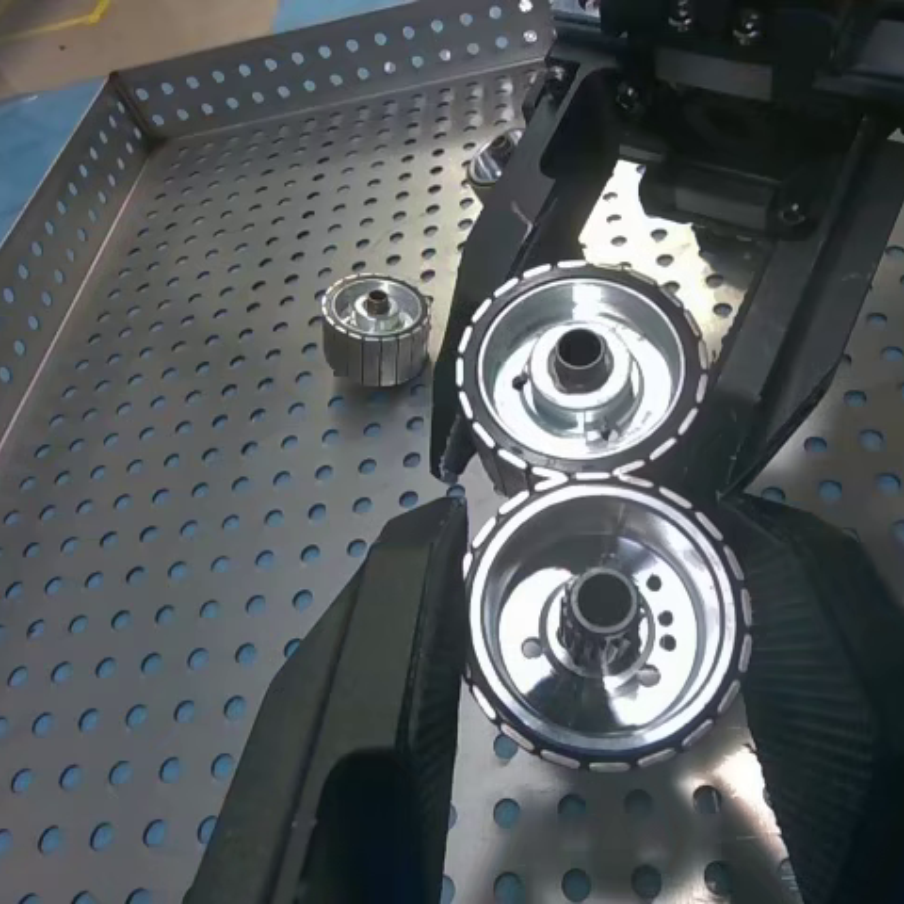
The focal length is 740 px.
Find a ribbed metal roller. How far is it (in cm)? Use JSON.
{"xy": [582, 356], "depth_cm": 12.0}
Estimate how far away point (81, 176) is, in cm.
35.0
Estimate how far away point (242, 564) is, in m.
0.22
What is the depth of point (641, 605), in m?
0.10
